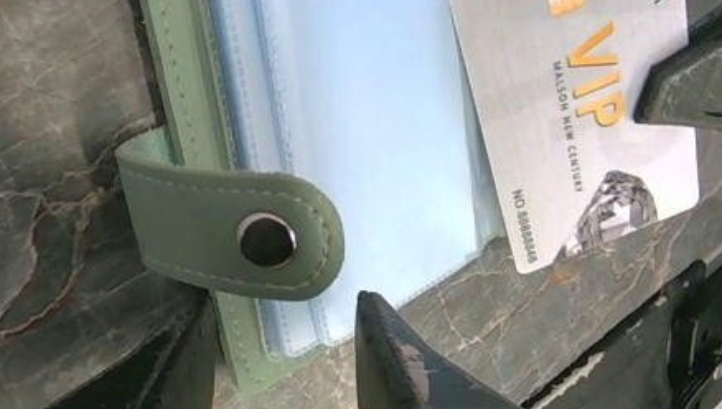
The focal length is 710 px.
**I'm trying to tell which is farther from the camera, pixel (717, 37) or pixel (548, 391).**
Pixel (548, 391).

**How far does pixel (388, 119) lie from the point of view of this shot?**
16.0 cm.

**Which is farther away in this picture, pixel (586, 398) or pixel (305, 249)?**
Pixel (586, 398).

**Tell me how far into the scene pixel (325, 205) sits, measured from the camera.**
10.5 cm.

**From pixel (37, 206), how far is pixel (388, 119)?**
7.7 cm.

